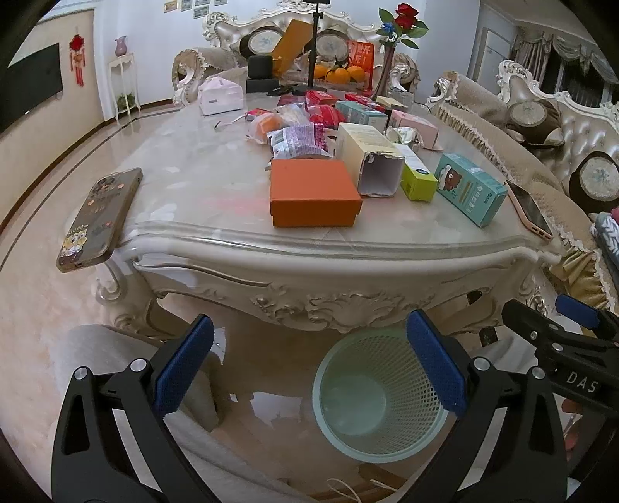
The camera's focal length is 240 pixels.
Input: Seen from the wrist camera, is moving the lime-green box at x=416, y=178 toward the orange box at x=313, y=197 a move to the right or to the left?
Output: left
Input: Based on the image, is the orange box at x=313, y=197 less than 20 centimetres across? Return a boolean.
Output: true
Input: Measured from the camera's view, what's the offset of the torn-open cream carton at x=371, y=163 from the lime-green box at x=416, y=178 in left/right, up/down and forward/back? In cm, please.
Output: left: 5.1 centimetres, up: 0.8 centimetres, back: 1.2 centimetres
